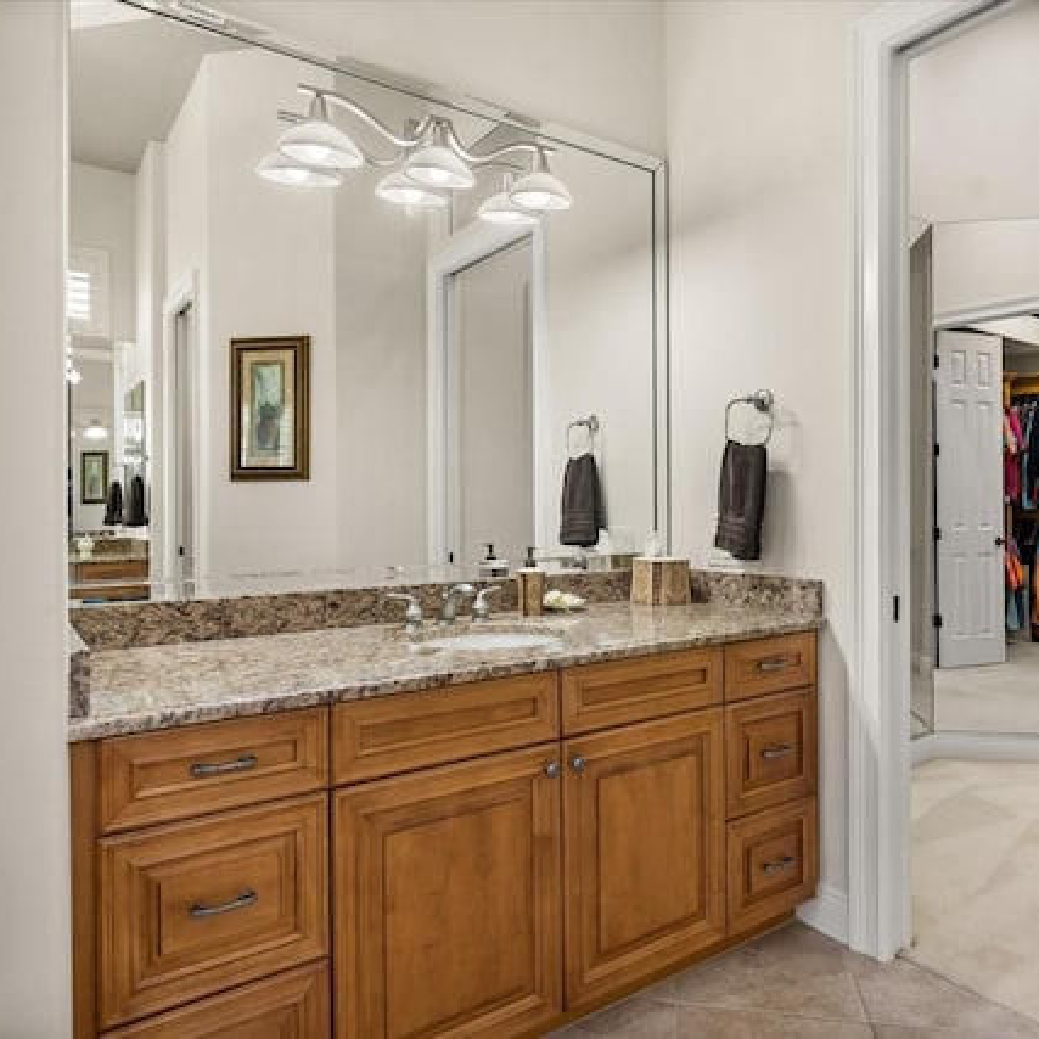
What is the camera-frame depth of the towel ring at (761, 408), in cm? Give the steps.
Edge pixels: (761, 389), (761, 445)
Actual span parallel to the image plane ≈ 16.1 cm
Span in the image = 445 − 389 = 56 px
Focal length ≈ 850 px
Distance from the camera = focal length × actual span / span in the image = 850 × 16.1 / 56 = 244.4 cm
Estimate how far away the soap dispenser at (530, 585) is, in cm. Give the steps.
Edge pixels: (531, 545), (530, 617)
Actual span parallel to the image plane ≈ 20.3 cm
Span in the image = √((531 − 530)² + (617 − 545)²) = 72 px
Distance from the camera = focal length × actual span / span in the image = 850 × 20.3 / 72 = 239.7 cm
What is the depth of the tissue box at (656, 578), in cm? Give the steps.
Edge pixels: (630, 581), (690, 581)
Actual span parallel to the image plane ≈ 18.4 cm
Span in the image = 690 − 630 = 60 px
Distance from the camera = focal length × actual span / span in the image = 850 × 18.4 / 60 = 260.7 cm
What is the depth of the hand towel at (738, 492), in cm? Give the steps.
Edge pixels: (747, 443), (737, 560)
Actual span parallel to the image plane ≈ 33.1 cm
Span in the image = √((747 − 737)² + (560 − 443)²) = 117 px
Distance from the camera = focal length × actual span / span in the image = 850 × 33.1 / 117 = 240.5 cm
